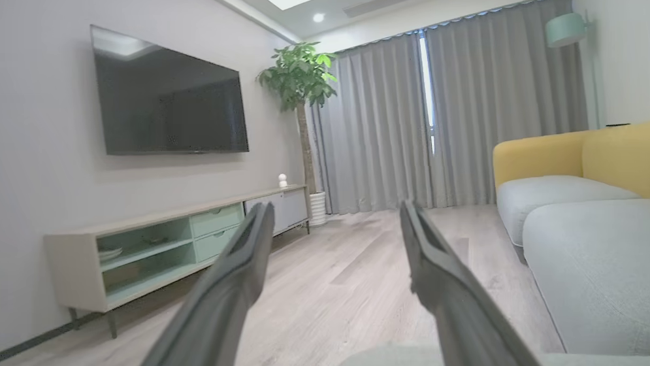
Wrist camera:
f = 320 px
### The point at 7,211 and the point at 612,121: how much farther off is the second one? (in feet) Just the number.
3.4

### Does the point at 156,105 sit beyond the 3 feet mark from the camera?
Yes.

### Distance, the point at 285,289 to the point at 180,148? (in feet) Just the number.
3.9

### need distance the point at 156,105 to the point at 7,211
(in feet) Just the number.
3.2

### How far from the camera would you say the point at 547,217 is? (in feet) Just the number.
4.0

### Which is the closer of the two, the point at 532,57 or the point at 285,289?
point at 285,289

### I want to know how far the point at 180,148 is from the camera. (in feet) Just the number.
7.2

